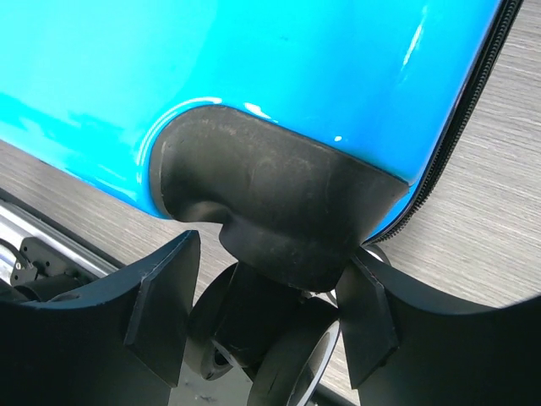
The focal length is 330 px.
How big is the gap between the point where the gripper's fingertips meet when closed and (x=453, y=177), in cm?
20.1

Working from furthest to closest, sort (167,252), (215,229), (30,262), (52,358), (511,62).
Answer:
(30,262) > (215,229) > (511,62) > (167,252) > (52,358)

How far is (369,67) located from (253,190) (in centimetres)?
4.7

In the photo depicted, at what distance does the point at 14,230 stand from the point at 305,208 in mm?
456

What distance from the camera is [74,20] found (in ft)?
0.350

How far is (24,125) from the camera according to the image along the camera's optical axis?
116mm

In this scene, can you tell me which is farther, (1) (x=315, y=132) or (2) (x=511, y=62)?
(2) (x=511, y=62)

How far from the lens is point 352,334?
0.119m

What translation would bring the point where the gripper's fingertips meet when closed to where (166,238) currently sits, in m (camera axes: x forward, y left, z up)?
(0.206, 0.110, -0.020)

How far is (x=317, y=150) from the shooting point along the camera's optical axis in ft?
0.300

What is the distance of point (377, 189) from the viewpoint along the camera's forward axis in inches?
3.63

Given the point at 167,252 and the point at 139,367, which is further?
the point at 167,252

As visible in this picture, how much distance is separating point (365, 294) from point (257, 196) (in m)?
0.046

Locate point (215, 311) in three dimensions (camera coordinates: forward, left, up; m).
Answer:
(0.122, 0.021, -0.040)

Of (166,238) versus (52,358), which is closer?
(52,358)

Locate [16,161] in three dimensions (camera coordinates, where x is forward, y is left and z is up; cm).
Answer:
(42.1, 32.8, 5.2)

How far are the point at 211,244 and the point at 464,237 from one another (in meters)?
0.231

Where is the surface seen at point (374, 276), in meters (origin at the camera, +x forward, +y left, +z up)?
(0.099, -0.031, -0.022)

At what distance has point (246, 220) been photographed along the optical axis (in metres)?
0.105

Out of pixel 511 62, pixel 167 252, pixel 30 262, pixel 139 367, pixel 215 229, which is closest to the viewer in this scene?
pixel 139 367

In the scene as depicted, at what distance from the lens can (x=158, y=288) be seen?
9.9 cm

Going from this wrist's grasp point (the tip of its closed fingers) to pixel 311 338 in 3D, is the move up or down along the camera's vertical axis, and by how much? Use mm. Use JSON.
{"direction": "down", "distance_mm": 27}

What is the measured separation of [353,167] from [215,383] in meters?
0.324

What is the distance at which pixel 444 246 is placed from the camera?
0.276 metres

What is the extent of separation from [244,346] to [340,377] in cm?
23.2

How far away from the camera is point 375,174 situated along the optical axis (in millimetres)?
90

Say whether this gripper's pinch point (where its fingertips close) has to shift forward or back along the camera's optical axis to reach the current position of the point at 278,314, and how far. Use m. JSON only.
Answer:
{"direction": "back", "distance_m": 0.036}
